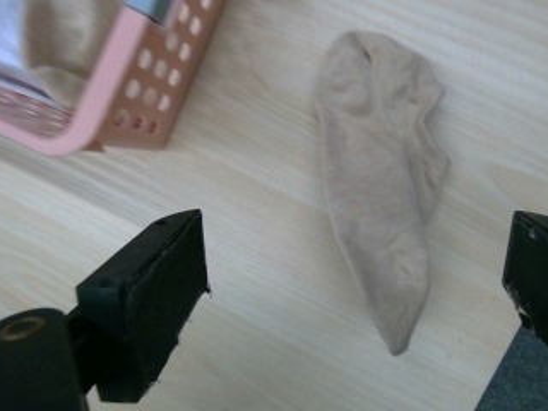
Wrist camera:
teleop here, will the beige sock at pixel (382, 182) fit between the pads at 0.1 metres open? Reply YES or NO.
YES

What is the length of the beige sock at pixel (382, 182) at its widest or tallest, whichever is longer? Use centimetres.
18.0

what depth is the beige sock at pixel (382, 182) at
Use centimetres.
21.4

